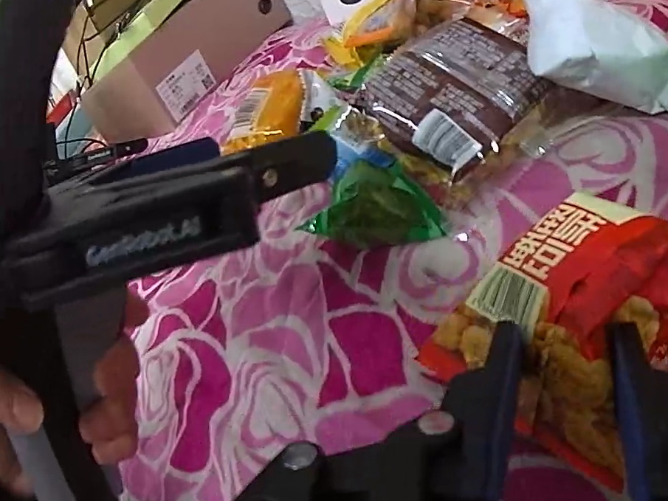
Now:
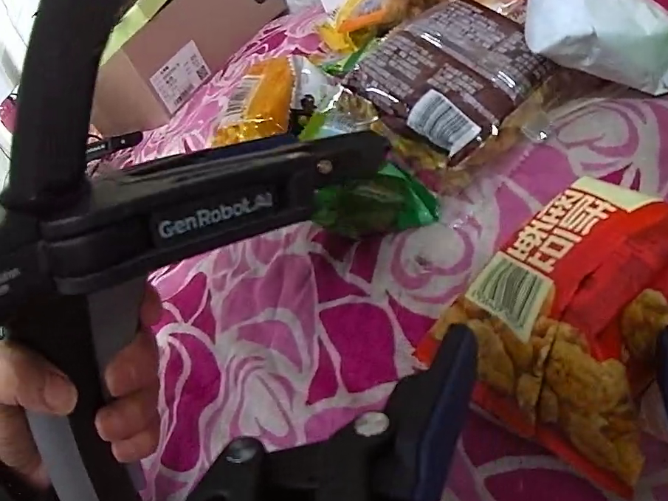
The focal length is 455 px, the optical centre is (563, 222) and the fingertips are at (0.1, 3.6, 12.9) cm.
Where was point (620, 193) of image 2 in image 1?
[611, 208]
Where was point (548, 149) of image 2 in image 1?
[547, 165]
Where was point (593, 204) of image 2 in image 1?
[584, 217]
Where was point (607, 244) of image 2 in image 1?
[598, 254]
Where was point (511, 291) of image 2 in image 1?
[512, 299]
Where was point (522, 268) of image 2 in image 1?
[519, 276]
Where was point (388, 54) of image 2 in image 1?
[393, 74]
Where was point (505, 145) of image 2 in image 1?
[505, 161]
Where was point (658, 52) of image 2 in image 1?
[654, 73]
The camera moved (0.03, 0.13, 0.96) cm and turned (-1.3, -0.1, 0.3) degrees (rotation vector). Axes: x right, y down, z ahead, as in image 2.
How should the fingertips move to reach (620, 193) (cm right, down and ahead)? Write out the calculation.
Same point in image 1: (611, 208)
Lens distortion: small
With the camera's turn undone = (611, 208) rotated by (1.3, 0.1, -0.3) degrees = (612, 197)
Parallax in x = 612 - 620 = -8 px, too small to triangulate
Depth ≈ 12.7 cm
Right of the camera = (x - centre x) * depth / focal length = (620 - 563) * 12.7 / 455 = 1.6 cm
Down from the camera = (y - centre y) * depth / focal length = (193 - 222) * 12.7 / 455 = -0.8 cm
Offset = (right, down, depth) - fingertips = (1.6, -0.8, 12.7) - (0.1, 3.6, 12.9) = (1.5, -4.4, -0.2) cm
Between the fingers? no
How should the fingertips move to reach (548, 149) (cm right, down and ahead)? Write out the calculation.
Same point in image 1: (547, 165)
Lens distortion: small
With the camera's turn undone = (547, 165) rotated by (1.3, 0.1, -0.3) degrees = (547, 155)
Parallax in y = 155 - 149 = 6 px, too small to triangulate
Depth ≈ 19.7 cm
Right of the camera = (x - centre x) * depth / focal length = (548 - 563) * 19.7 / 455 = -0.6 cm
Down from the camera = (y - centre y) * depth / focal length = (149 - 222) * 19.7 / 455 = -3.2 cm
Offset = (right, down, depth) - fingertips = (-0.6, -3.2, 19.7) - (0.1, 3.6, 12.9) = (-0.7, -6.8, 6.8) cm
Between the fingers? no
